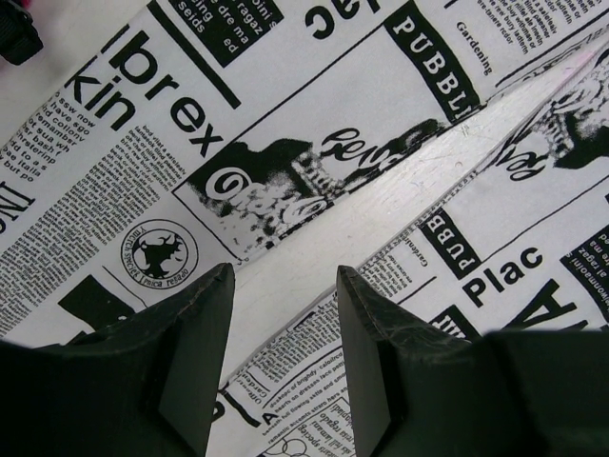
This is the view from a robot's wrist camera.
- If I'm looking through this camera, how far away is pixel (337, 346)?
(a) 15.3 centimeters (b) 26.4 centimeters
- b
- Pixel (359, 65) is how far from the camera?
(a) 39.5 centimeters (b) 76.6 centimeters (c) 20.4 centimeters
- c
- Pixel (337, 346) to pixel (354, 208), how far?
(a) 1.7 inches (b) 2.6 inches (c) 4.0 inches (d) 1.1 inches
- c
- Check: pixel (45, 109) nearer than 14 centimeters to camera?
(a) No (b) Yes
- a
